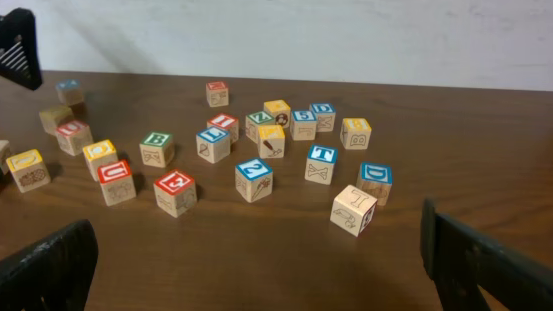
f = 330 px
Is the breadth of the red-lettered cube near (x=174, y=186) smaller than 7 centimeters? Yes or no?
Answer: yes
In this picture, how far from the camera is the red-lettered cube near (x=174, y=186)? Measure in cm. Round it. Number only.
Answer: 31
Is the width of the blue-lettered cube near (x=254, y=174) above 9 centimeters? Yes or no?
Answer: no
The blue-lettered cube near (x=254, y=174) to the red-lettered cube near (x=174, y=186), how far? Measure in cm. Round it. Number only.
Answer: 8
